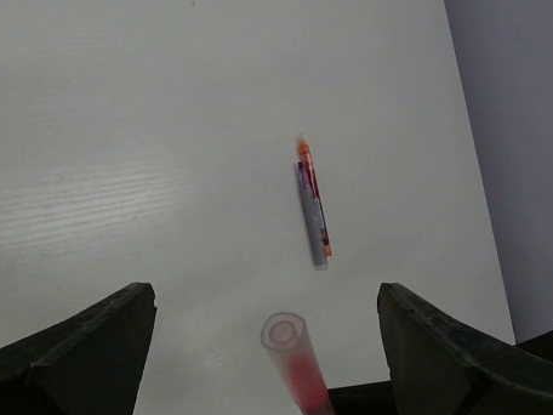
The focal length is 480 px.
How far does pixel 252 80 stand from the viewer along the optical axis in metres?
0.438

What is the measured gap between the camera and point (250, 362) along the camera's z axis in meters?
0.390

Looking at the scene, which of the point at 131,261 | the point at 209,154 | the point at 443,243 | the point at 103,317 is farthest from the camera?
the point at 443,243

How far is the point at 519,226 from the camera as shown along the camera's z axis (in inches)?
28.49

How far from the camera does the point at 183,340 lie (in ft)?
1.160

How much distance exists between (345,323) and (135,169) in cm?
25.5

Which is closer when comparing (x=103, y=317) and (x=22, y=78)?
(x=103, y=317)

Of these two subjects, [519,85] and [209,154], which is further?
[519,85]

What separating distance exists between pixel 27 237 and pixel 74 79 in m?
0.113

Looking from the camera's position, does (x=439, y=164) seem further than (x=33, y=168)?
Yes

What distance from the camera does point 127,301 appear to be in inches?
4.90

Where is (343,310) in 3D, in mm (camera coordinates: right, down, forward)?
(68, 104, 472)

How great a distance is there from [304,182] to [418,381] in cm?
36.0

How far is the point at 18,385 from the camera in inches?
2.89

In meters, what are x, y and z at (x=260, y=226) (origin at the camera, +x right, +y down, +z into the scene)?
(-0.014, 0.017, 0.418)

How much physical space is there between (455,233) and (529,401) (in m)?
0.614

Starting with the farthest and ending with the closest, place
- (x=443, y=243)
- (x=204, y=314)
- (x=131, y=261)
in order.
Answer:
1. (x=443, y=243)
2. (x=204, y=314)
3. (x=131, y=261)

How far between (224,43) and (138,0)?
80mm

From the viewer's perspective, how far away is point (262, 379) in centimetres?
39.6

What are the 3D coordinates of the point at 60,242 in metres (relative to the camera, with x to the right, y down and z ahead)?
(-0.140, 0.023, 0.307)

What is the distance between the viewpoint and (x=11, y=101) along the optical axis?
11.90 inches

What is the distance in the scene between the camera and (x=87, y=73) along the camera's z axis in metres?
0.338

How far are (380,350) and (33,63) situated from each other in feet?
1.344
